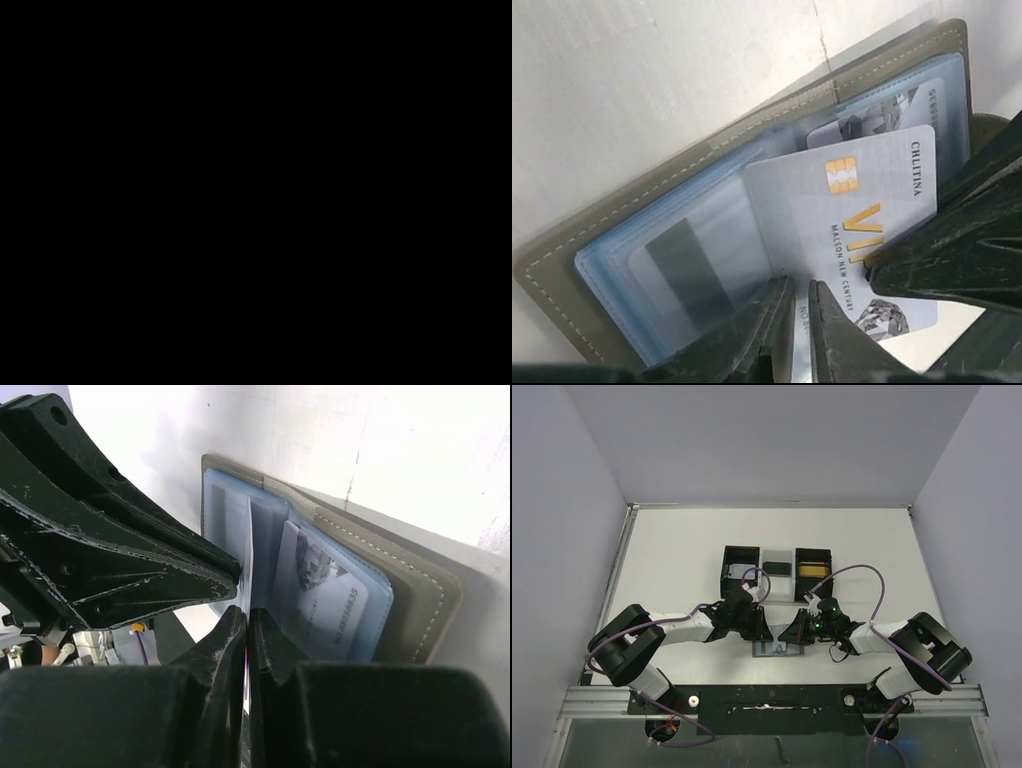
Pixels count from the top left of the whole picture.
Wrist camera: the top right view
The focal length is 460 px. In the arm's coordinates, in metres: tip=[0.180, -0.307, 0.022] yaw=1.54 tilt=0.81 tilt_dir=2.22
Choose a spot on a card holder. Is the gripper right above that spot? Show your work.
Card holder: pixel (554, 268)
Where the gripper would land: (791, 280)
Gap right in the picture ≈ -0.066 m
Gap up in the picture ≈ 0.021 m
Picture right, in the arm's axes = (cos(yaw), sin(yaw)) = (cos(1.54), sin(1.54)) = (0.031, 1.000)
Picture up, in the arm's axes = (-sin(yaw), cos(yaw)) = (-1.000, 0.031)
Move = gap right × picture right + gap up × picture up = -0.066 × (0.031, 1.000) + 0.021 × (-1.000, 0.031) = (-0.023, -0.065) m
New position = tip + move = (0.180, -0.307) + (-0.023, -0.065) = (0.157, -0.372) m
Distance to move = √((-0.023)² + (-0.065)²) = 0.069 m
Lined up (within 0.02 m)? 0.069 ≥ 0.02, so no
